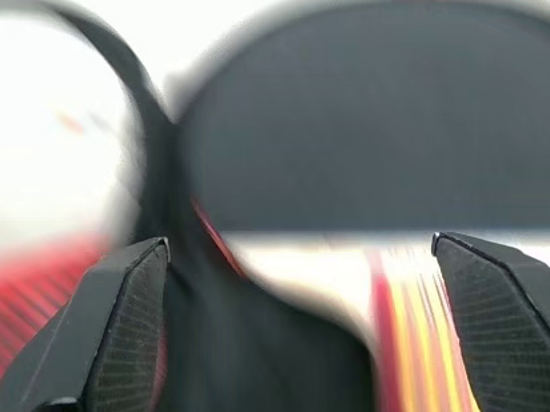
Going by depth from the camera, is the spot at pixel (390, 219) the nearer one relative to the spot at pixel (546, 354)? True or false? -> false
What's the straight distance from the spot at pixel (144, 398) over to the spot at pixel (414, 47)? Answer in cm. Leave out the unit. -> 22.8
Along the viewing direction, how far away is the spot at pixel (449, 30)? Answer in cm. Leave out the unit. -> 27.0
Give an estimate of the distance between the spot at pixel (546, 354) and the spot at pixel (469, 174). Answer in cm. Leave out the unit. -> 14.7
Camera-to-spot at pixel (462, 339) range? Answer in cm. Leave out the unit. -> 10.0
